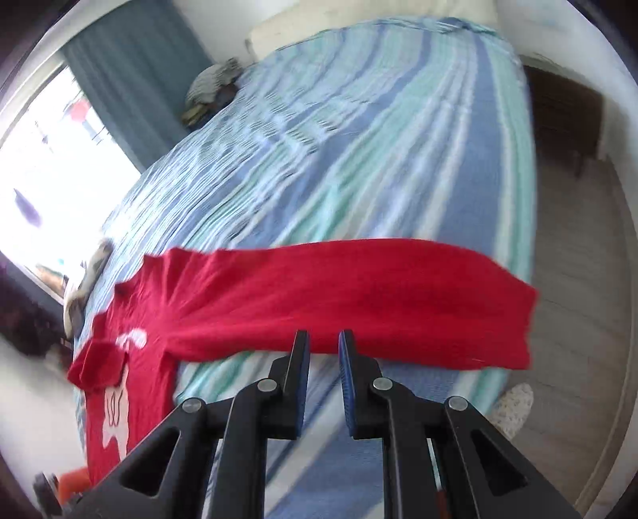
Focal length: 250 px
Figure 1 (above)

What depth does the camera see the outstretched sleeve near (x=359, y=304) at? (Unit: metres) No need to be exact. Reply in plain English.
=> The outstretched sleeve near (x=359, y=304) sits about 0.17 m away.
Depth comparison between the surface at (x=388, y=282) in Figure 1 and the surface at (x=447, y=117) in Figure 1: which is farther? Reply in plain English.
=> Looks like the surface at (x=447, y=117) in Figure 1.
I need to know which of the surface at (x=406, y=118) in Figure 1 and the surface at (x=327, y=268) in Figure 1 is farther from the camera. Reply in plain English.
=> The surface at (x=406, y=118) in Figure 1 is more distant.
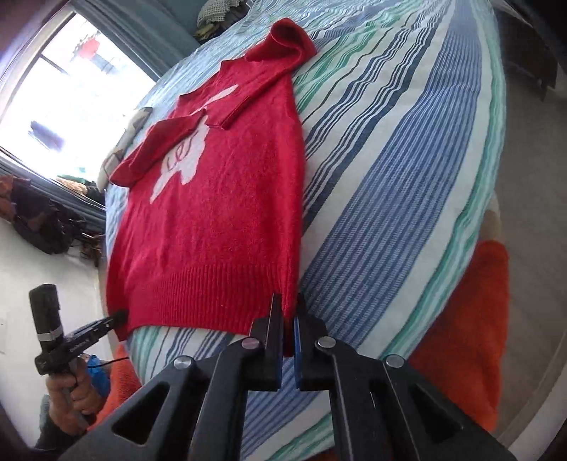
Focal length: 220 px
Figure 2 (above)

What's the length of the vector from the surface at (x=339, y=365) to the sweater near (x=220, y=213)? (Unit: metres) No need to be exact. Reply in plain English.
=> They're about 0.14 m apart.
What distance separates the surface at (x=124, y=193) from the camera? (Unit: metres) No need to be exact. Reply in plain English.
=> The surface at (x=124, y=193) sits about 0.38 m away.
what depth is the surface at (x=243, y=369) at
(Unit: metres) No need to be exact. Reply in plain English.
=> The depth is 0.06 m.
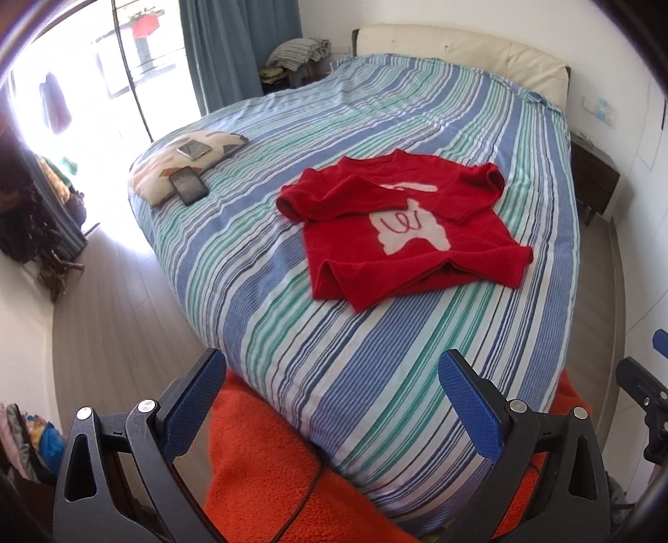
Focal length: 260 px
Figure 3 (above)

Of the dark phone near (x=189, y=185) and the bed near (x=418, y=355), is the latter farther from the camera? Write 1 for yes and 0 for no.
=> 0
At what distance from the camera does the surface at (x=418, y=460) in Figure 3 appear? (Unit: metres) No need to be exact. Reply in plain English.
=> Close to 0.22 m.
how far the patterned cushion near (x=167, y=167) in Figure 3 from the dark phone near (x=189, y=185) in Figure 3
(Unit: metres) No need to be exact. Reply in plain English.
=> About 0.15 m apart.
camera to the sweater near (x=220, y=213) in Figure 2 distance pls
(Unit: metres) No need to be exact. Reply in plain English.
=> Its depth is about 0.17 m.
